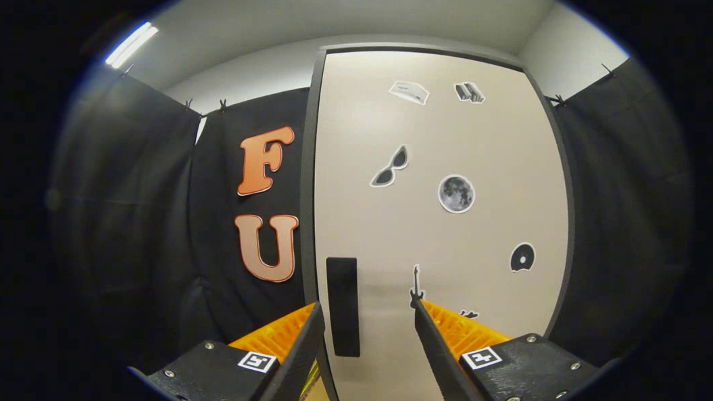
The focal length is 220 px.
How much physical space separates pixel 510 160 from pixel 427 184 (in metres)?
0.121

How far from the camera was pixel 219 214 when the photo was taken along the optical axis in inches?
32.98

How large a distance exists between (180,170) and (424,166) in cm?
115.3

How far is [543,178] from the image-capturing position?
218 millimetres

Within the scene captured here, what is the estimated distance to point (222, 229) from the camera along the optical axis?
82.1 cm

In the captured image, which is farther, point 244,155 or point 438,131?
point 244,155

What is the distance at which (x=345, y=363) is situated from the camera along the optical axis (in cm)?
21.5

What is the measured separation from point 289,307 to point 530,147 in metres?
0.887

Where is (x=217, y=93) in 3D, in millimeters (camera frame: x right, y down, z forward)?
(-930, -832, 1096)

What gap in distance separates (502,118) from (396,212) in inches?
8.32

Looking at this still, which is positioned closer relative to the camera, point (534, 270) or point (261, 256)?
point (534, 270)

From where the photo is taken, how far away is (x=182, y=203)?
0.817 metres

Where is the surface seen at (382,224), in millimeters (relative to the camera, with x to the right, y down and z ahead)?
(28, 29, 233)

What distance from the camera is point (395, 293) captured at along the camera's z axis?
0.223 m

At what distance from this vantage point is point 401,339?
21.4cm

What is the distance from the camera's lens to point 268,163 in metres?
0.852

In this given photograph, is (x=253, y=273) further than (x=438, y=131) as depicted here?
Yes
